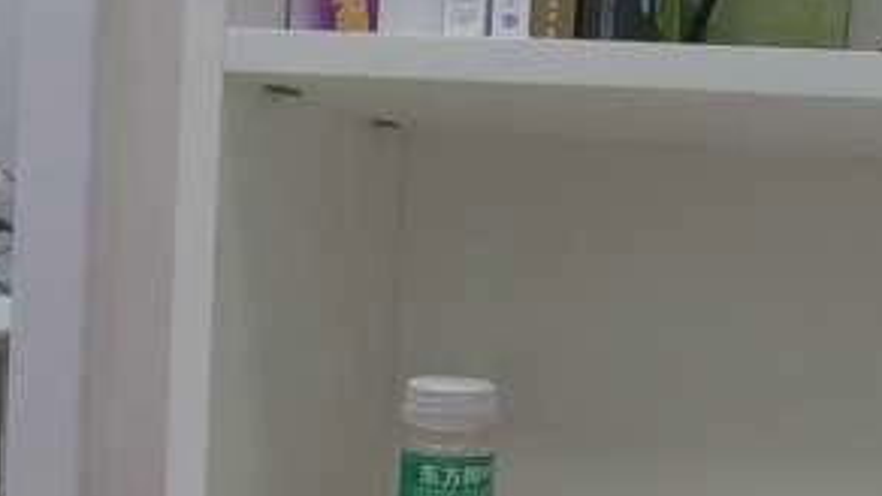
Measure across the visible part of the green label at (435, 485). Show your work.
Physical span ≈ 3.8 cm
Opposite edges: (400, 485), (490, 485)
Apparent span = 490 - 400 = 90 px
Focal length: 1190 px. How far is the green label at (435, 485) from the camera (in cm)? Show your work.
Depth = focal length * physical span / apparent span = 1190 * 3.8 / 90 = 50.2 cm
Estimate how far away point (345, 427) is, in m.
0.66
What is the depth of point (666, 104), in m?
0.51
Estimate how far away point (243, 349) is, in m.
0.52
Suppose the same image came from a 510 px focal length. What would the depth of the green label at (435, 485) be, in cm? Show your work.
Depth = focal length * physical span / apparent span = 510 * 3.8 / 90 = 21.5 cm
